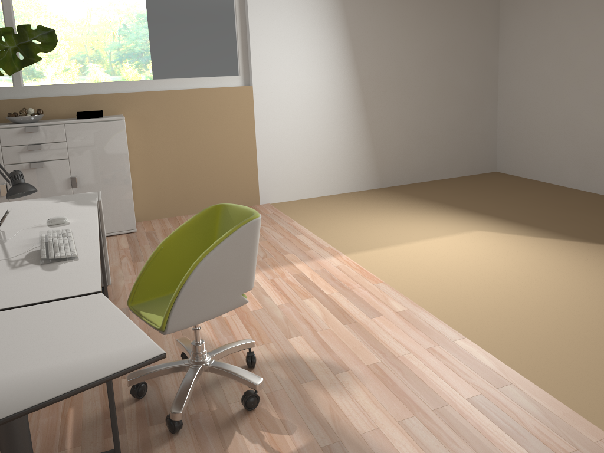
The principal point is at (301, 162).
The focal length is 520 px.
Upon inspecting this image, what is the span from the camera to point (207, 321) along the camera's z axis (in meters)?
3.05

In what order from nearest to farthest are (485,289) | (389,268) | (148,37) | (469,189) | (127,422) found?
(127,422)
(485,289)
(389,268)
(148,37)
(469,189)

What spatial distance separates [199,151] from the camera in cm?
539

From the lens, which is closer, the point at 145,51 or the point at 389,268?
the point at 389,268

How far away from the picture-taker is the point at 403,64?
6.15 meters

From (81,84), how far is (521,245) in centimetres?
418

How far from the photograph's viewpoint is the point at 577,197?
5.42 meters

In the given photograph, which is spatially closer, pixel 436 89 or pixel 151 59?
pixel 151 59

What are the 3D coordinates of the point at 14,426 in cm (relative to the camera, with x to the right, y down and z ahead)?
(-80, 74, 145)

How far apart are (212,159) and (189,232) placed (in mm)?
3081

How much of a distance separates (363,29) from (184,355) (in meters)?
4.32

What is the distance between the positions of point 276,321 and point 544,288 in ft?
5.62

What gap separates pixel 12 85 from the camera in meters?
4.78

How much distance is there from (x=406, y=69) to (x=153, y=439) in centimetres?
500

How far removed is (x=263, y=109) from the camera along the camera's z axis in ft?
18.3

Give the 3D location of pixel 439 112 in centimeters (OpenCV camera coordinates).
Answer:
(171, -62, 645)

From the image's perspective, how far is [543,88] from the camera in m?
6.05

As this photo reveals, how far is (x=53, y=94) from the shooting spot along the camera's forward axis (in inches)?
193

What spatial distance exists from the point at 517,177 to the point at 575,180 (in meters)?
0.79

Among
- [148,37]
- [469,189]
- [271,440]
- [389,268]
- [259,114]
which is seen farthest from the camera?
[469,189]

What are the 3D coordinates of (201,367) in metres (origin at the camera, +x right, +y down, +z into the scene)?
(-0.45, 0.91, 2.30)

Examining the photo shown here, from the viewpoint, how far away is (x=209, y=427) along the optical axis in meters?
2.13

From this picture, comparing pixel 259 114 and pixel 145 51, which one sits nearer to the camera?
pixel 145 51
